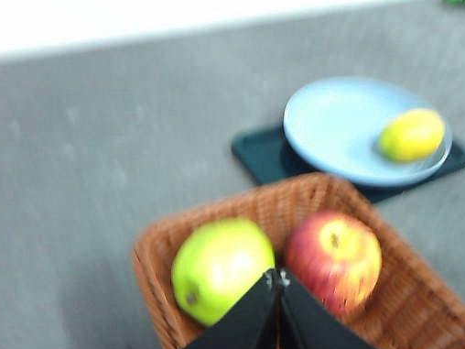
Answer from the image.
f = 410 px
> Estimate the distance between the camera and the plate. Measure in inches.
21.9 in
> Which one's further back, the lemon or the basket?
The lemon
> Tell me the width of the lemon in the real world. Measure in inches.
3.0 in
